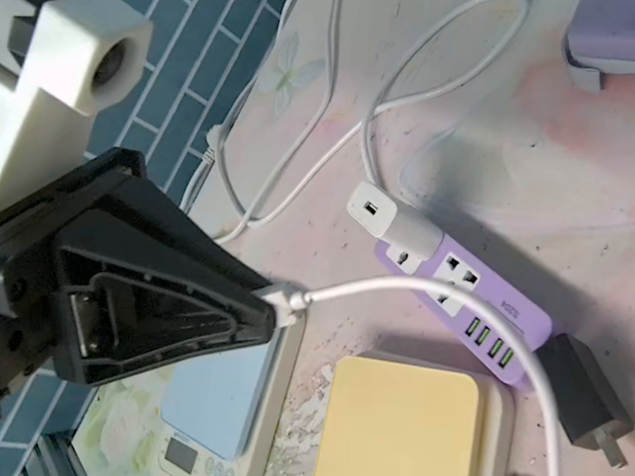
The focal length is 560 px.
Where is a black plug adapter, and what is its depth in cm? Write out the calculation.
Location: (596, 418)
Endpoints: (560, 417), (611, 386)
Apparent size = √((611 − 560)² + (417 − 386)²) = 60 px
Real size ≈ 3.3 cm
Depth = focal length × real size ÷ apparent size = 560 × 3.3 ÷ 60 = 30.8 cm
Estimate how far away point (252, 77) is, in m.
0.790
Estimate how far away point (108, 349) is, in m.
0.210
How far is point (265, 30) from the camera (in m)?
0.786
